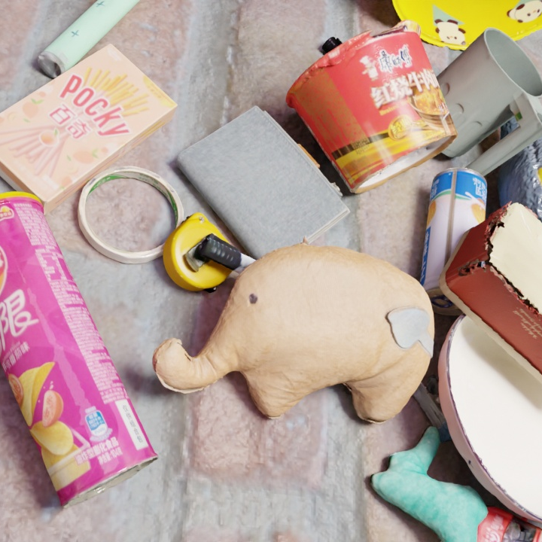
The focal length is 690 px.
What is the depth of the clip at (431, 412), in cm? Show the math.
Edge pixels: (418, 386), (450, 439)
Actual span ~ 5.3 cm
Apparent span = sqrt((450 - 418)**2 + (439 - 386)**2) = 62 px
Distance from the camera = focal length * actual span / apparent span = 690 * 5.3 / 62 = 59.0 cm
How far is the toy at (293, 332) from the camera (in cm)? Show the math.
Edge pixels: (157, 347), (424, 376)
Actual span ~ 20.8 cm
Apparent span = sqrt((424 - 157)**2 + (376 - 347)**2) = 269 px
Distance from the camera = focal length * actual span / apparent span = 690 * 20.8 / 269 = 53.4 cm
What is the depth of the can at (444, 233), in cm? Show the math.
Edge pixels: (463, 167), (444, 314)
Actual span ~ 13.8 cm
Apparent span = sqrt((463 - 444)**2 + (314 - 167)**2) = 148 px
Distance from the camera = focal length * actual span / apparent span = 690 * 13.8 / 148 = 64.3 cm
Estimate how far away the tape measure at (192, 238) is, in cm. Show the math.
Edge pixels: (197, 212), (197, 291)
Actual span ~ 6.4 cm
Apparent span = 291 - 212 = 79 px
Distance from the camera = focal length * actual span / apparent span = 690 * 6.4 / 79 = 55.9 cm
